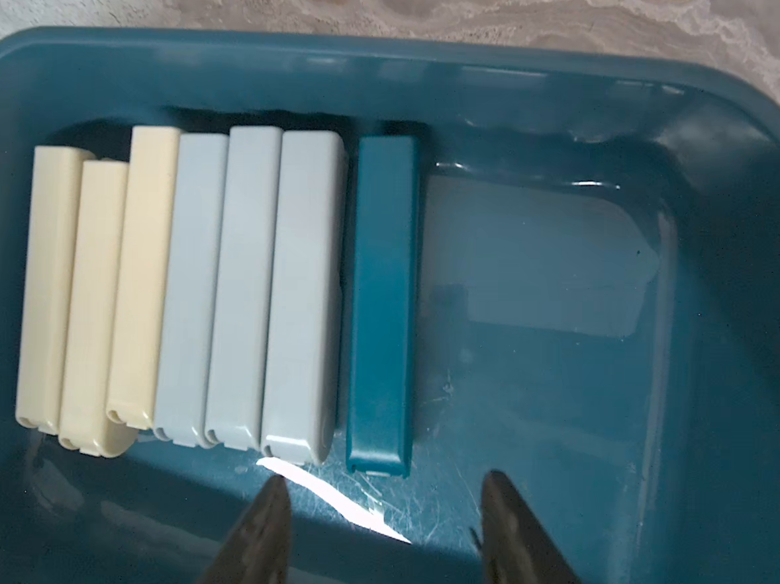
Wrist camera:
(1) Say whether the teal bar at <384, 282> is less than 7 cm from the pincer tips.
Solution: Nope
